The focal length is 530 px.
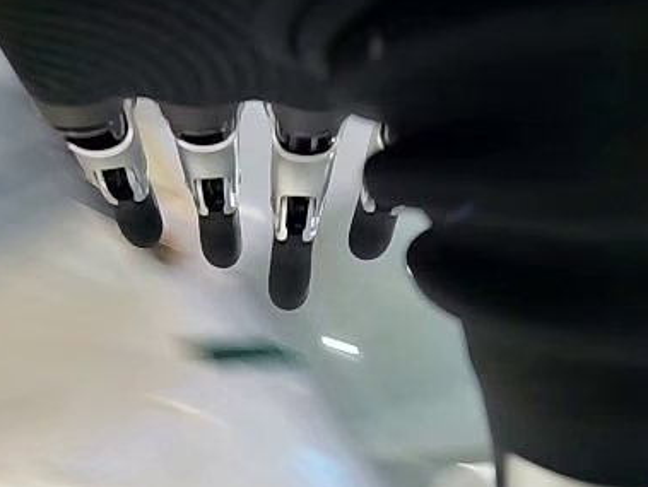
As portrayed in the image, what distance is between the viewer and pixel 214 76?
0.231ft

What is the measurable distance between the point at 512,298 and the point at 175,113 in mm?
90

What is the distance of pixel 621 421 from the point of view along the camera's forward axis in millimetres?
72

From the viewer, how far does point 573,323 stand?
65 mm

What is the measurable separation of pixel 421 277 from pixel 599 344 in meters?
0.023

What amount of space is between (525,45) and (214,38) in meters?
0.033

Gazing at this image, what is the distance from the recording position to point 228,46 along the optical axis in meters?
0.065

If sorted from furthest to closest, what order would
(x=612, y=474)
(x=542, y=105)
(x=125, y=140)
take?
(x=125, y=140) → (x=612, y=474) → (x=542, y=105)

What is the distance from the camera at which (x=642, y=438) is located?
72mm

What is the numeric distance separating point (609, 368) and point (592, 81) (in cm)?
3.6

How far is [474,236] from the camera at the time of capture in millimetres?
68

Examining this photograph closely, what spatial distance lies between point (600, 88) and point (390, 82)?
1.8 cm

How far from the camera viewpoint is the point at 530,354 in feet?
0.232

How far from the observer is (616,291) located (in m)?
0.063

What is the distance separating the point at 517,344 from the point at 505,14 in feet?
0.130

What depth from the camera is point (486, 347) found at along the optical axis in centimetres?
7.5

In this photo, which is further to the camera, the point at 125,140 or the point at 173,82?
the point at 125,140

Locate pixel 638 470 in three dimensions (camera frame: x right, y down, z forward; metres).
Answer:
(0.044, 0.032, 0.076)

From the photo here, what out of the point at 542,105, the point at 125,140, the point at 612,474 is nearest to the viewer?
the point at 542,105

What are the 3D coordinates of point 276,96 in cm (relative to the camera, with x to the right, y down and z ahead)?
(-0.7, -1.9, 7.3)

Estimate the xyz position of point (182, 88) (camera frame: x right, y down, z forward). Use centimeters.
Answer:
(-1.9, -2.0, 7.3)

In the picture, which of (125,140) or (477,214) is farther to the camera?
(125,140)
